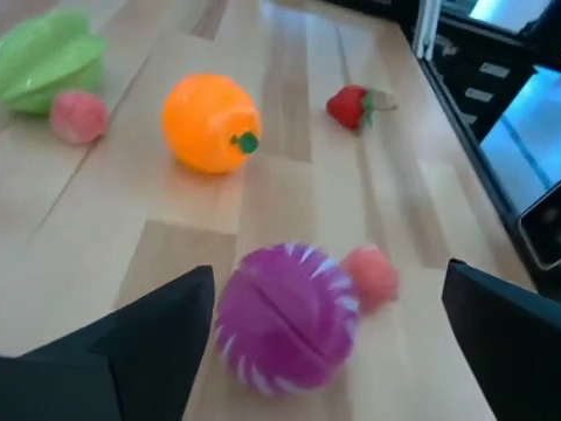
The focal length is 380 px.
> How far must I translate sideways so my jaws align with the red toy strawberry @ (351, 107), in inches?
right 1.4 inches
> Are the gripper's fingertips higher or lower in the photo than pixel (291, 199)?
lower
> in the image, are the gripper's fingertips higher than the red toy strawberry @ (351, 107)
no
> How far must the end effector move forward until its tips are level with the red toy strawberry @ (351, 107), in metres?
about 0.205 metres
